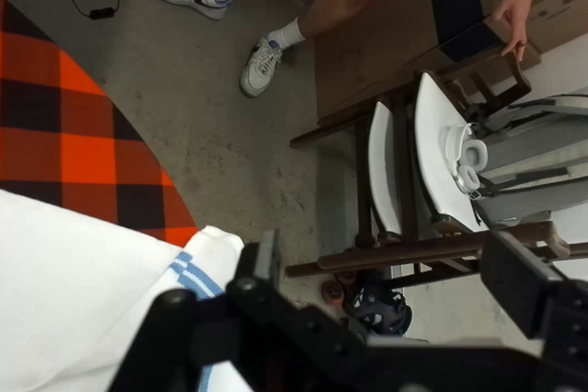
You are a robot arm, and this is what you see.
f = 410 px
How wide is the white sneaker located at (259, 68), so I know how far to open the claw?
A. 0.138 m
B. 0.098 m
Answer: B
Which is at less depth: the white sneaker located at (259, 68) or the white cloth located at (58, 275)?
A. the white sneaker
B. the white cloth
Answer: B
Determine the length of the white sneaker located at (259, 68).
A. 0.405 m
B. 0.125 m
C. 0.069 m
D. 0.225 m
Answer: D
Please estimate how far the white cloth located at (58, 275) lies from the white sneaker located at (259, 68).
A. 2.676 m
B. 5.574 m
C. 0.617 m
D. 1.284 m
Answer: D
